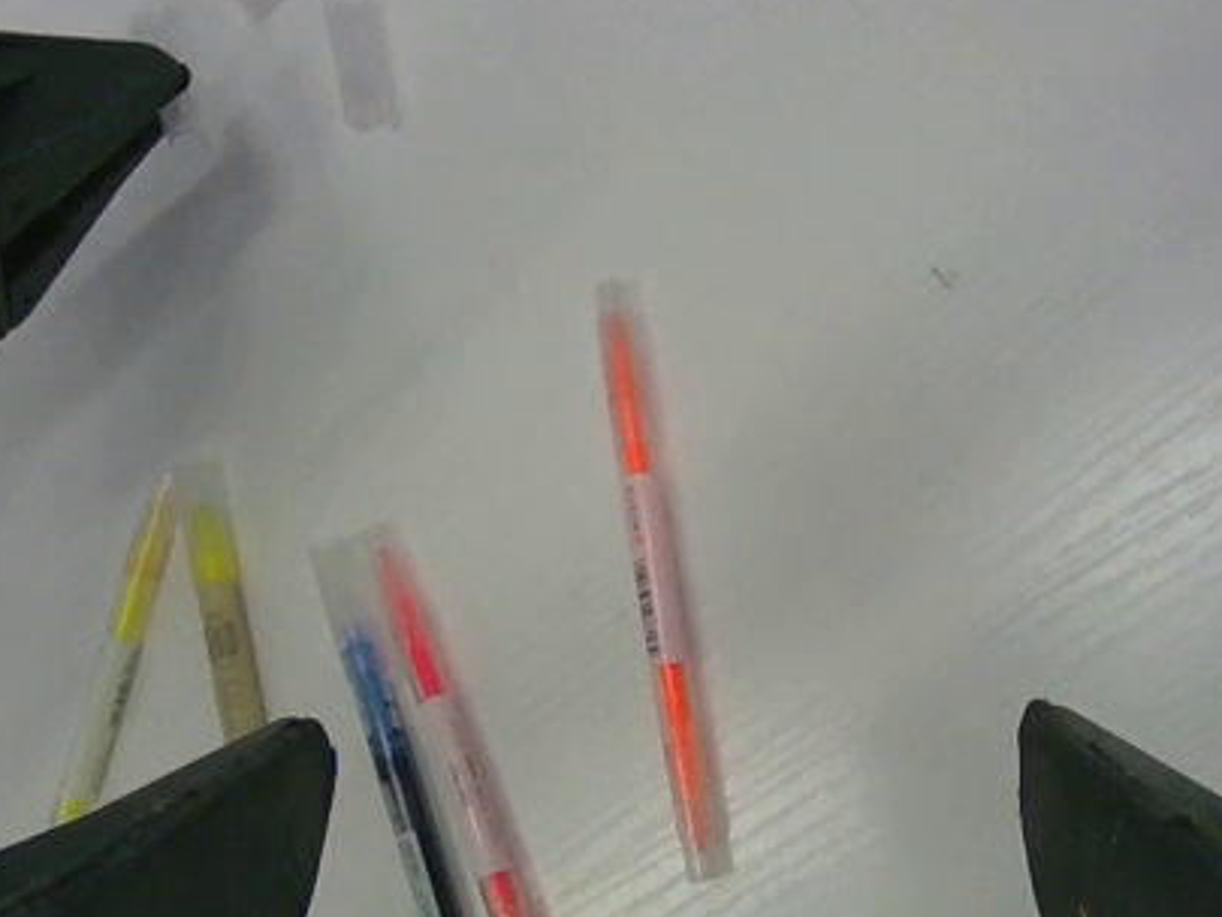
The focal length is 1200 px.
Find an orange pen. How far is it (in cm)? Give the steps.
Position in the image: (653, 586)
Opposite edges: (611, 284), (711, 878)
Span in pixels = √((711 − 611)² + (878 − 284)²) = 602 px
Real span ≈ 15.5 cm
Depth = focal length × real span / span in pixels = 1200 × 15.5 / 602 = 30.9 cm
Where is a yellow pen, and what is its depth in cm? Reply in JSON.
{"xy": [212, 598], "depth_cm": 34.0}
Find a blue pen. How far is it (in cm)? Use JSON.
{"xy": [411, 824], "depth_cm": 30.8}
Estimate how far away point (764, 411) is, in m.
0.297
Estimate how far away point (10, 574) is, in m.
0.374
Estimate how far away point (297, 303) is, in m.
0.350
